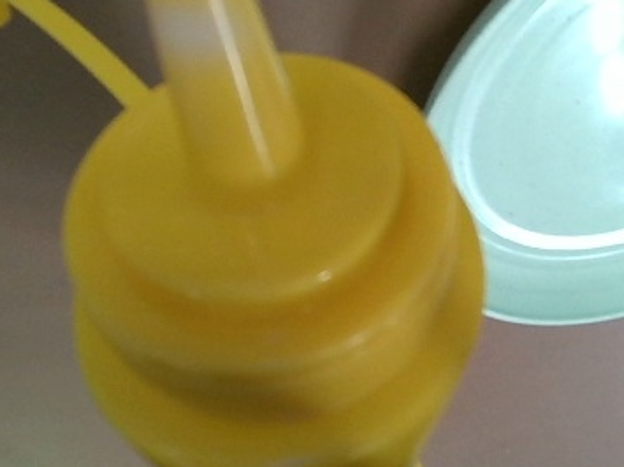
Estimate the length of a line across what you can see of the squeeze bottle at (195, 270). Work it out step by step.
Real size ≈ 4.7 cm
Endpoints: (83, 367), (401, 94)
Size in the image = √((401 - 83)² + (367 - 94)²) = 419 px
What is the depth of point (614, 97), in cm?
23.6
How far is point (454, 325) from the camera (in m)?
0.082
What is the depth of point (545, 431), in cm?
45.6
